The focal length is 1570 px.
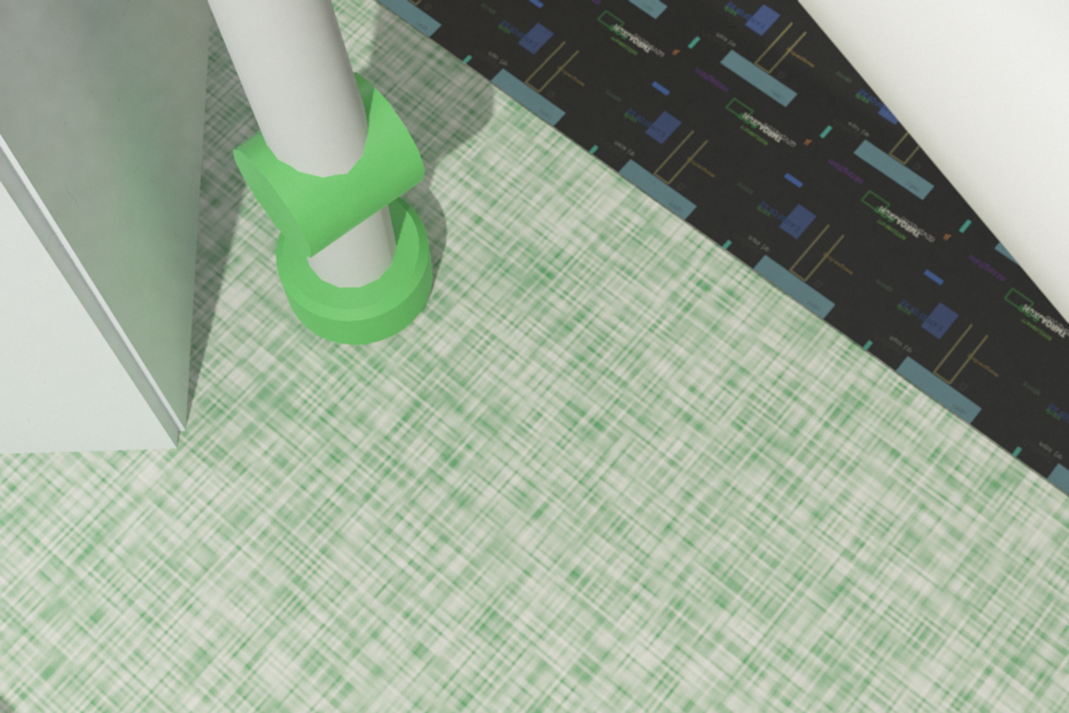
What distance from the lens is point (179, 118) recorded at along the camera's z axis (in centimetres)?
72.0

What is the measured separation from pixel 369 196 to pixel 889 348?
846 mm

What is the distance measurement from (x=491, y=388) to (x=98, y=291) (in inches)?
8.03

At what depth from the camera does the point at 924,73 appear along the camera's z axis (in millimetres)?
202

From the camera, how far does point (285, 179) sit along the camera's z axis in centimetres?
61.0

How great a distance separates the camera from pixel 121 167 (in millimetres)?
615

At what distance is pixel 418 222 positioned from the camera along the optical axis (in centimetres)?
71.6

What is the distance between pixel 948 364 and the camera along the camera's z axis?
4.516 feet

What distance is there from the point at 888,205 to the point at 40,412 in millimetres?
952

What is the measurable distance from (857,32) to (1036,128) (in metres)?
0.027

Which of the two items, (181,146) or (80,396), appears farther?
(181,146)

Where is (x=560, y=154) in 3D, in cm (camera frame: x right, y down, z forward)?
(1.3, -9.8, 76.7)

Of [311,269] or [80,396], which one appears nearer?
[80,396]

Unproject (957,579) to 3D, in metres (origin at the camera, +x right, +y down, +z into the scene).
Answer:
(0.184, 0.097, 0.683)

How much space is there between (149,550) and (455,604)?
0.451 feet

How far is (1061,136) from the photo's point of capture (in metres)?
0.193

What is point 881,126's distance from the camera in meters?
1.470

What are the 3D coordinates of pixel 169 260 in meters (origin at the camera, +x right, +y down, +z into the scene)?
(-0.160, -0.042, 0.693)

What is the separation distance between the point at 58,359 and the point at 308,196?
4.57 inches

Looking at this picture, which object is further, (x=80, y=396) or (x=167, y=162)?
(x=167, y=162)

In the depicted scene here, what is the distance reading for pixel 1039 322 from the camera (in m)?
1.391
